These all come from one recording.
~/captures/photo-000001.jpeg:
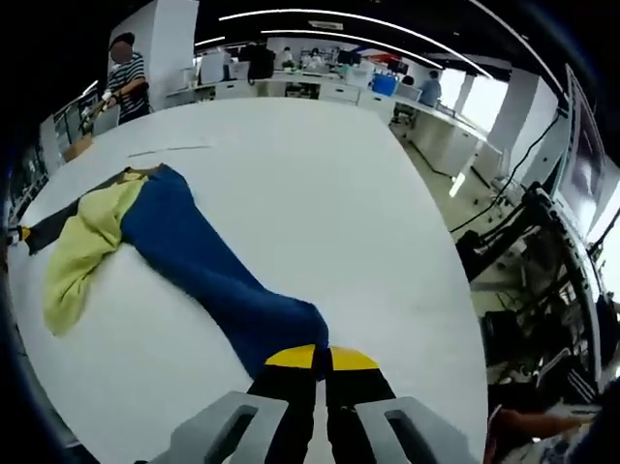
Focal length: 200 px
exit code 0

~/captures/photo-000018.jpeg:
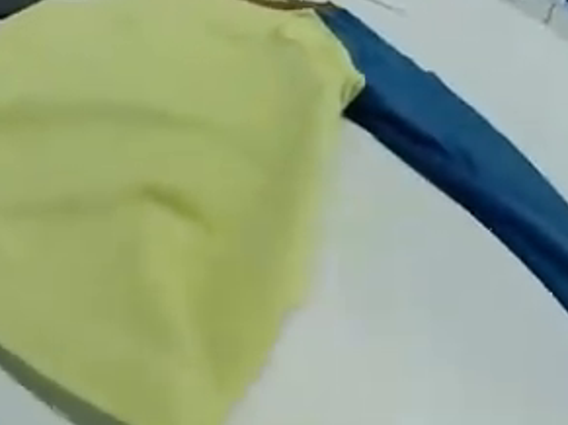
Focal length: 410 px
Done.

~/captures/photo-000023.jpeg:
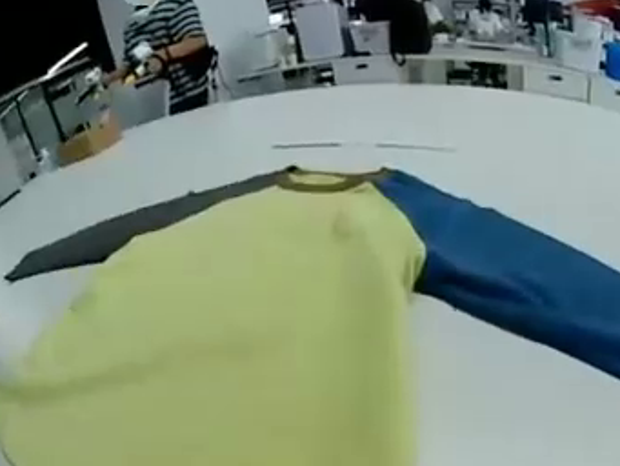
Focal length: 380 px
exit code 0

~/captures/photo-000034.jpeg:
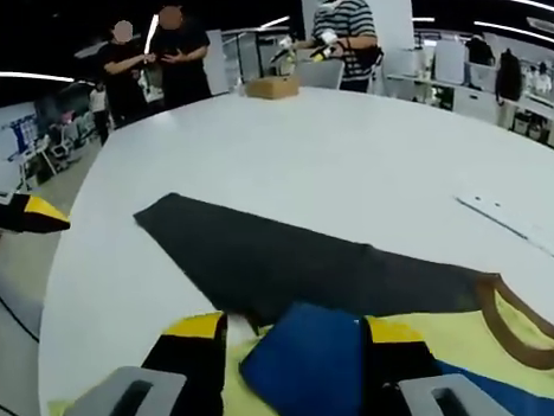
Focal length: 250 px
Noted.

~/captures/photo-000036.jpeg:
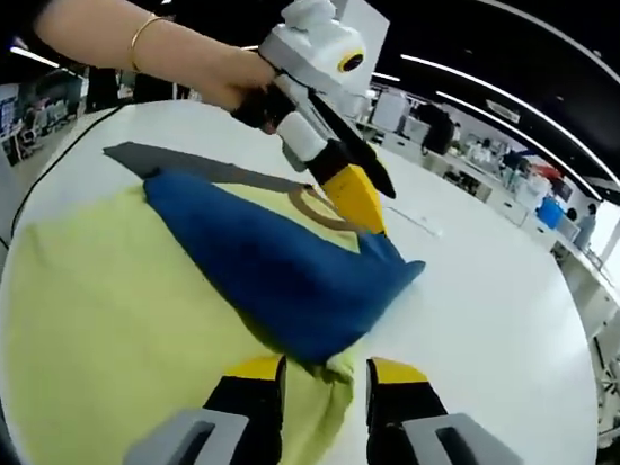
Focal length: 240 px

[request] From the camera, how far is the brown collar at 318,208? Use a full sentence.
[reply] In camera coordinates, the brown collar at 318,208 has a depth of 31.1 cm.
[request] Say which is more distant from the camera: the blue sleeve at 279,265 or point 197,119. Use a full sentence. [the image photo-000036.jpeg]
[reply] Seen from the camera, of the blue sleeve at 279,265 and point 197,119 the further one is point 197,119.
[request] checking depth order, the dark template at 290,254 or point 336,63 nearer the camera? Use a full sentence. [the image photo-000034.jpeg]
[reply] From the camera's viewpoint, the closer of the dark template at 290,254 and point 336,63 is the dark template at 290,254.
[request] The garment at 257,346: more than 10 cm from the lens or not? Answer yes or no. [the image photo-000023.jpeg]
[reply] Yes
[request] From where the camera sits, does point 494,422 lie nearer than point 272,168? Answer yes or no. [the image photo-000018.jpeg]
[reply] Yes
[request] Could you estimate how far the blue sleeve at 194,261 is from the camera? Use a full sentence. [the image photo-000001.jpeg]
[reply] From where the picture was taken, the blue sleeve at 194,261 is about 16.3 cm away.
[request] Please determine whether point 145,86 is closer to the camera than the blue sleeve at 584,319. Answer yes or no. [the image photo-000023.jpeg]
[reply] No
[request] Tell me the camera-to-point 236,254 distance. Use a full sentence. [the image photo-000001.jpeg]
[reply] Relative to the camera, point 236,254 sits at a depth of 18.4 cm.
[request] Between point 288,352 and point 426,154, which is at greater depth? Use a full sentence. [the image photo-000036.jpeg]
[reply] Of point 288,352 and point 426,154, the one sitting further away is point 426,154.
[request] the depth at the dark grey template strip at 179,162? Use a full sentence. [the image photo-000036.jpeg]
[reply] The distance from the camera to the dark grey template strip at 179,162 is 36.1 cm.
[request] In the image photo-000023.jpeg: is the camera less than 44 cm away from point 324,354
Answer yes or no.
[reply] Yes
